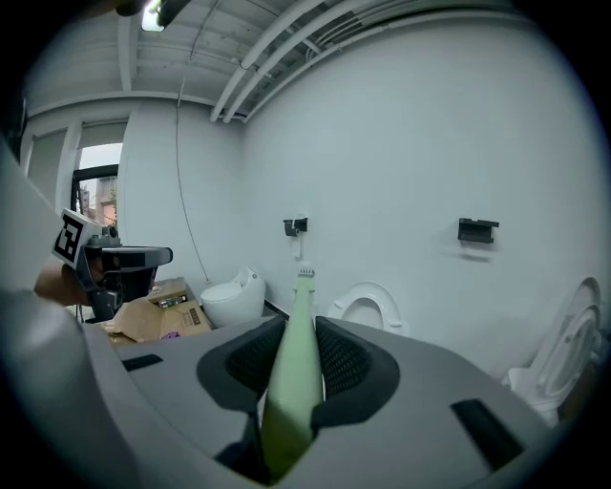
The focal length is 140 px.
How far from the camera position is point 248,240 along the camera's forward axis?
1.848 metres

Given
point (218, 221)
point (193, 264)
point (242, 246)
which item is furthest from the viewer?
point (242, 246)

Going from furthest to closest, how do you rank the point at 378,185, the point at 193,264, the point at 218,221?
the point at 218,221 > the point at 193,264 > the point at 378,185

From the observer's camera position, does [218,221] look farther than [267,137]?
Yes

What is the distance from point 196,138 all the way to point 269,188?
1.274 metres

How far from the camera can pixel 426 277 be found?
61.3cm

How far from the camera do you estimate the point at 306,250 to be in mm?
1173

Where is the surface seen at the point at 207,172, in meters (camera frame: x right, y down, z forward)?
(-1.189, -0.941, 1.498)

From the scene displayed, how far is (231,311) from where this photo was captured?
4.005 feet

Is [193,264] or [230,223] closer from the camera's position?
[193,264]

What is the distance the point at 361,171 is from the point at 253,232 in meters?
1.379

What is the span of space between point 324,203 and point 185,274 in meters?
1.735

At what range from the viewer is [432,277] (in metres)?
0.589

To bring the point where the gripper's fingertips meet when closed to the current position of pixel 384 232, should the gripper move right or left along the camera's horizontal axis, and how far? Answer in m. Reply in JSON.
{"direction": "right", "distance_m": 0.465}

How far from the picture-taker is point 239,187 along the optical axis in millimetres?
1797

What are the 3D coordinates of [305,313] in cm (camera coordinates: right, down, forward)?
(0.2, 5.7, 11.7)

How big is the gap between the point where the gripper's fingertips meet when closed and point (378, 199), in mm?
832

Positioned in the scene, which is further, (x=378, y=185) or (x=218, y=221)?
(x=218, y=221)

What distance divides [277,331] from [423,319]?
0.947 m

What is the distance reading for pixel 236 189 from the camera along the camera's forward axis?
1776mm

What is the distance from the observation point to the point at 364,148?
0.729m

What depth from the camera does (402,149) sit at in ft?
1.935

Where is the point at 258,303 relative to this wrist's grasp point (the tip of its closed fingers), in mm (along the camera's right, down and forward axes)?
(-446, 516, 1277)

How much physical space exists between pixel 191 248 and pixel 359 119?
6.645ft

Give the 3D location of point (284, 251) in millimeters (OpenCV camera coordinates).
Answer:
(-179, 41, 1371)

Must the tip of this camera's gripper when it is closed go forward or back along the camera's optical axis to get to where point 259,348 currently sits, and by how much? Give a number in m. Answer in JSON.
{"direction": "back", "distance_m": 0.032}

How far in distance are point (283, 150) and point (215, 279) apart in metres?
1.705
